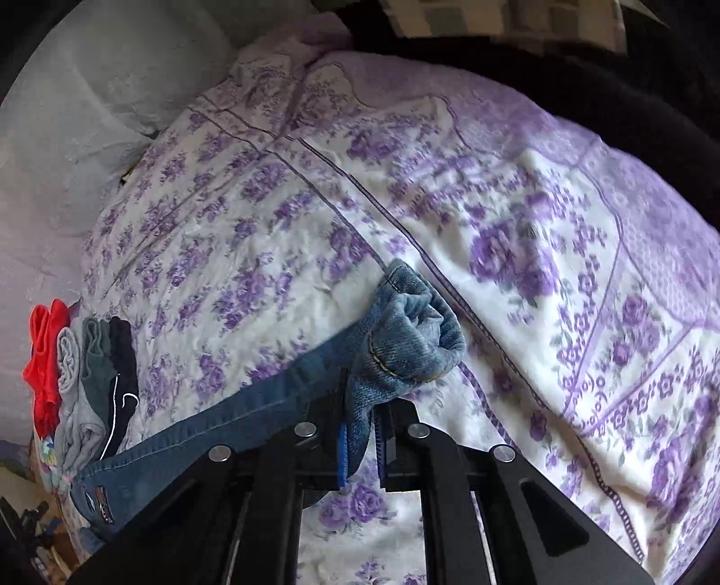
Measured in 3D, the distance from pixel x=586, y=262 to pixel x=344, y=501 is 210 millimeters.
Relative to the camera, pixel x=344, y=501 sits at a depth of 145 millimeters.
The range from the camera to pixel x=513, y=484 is 52 millimeters.
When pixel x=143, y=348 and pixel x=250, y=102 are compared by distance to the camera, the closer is pixel x=143, y=348.
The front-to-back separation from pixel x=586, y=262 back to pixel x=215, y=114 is 245 millimeters.
